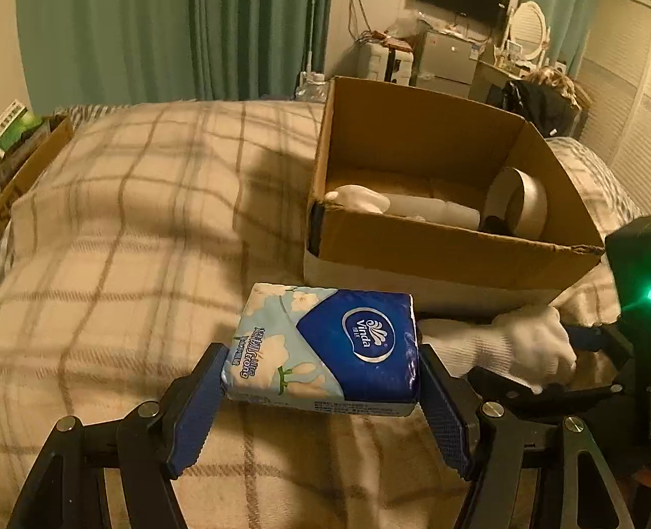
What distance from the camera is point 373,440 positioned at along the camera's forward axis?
5.34 inches

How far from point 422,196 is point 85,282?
1.026 feet

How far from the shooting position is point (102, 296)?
142 millimetres

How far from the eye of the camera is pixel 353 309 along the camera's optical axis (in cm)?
11.8

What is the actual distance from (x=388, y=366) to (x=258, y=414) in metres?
0.070

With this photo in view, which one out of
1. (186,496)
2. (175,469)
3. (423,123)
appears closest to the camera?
(175,469)

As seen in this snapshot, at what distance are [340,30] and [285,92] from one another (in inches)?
24.40

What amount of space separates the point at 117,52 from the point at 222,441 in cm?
135.6

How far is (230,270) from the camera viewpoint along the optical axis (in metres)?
0.190

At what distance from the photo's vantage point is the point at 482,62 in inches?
66.06

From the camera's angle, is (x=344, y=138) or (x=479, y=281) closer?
(x=479, y=281)

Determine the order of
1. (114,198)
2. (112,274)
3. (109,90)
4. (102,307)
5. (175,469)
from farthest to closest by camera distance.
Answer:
(109,90), (114,198), (112,274), (102,307), (175,469)

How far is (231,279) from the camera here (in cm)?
18.6

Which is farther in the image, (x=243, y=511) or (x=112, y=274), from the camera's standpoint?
(x=112, y=274)

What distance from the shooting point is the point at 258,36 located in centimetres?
166.3

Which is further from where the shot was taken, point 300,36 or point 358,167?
point 300,36

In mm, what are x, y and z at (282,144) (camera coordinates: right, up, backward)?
(-45, 127, -308)

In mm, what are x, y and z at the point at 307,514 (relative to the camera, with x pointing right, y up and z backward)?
(-7, -105, -97)

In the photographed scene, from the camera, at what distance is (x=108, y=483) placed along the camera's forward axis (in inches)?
3.14

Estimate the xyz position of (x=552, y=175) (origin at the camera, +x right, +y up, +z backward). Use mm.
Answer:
(213, 84, -222)

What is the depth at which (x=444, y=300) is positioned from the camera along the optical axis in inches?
7.90

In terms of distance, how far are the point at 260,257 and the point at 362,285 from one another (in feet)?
0.232

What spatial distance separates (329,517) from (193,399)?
0.083m
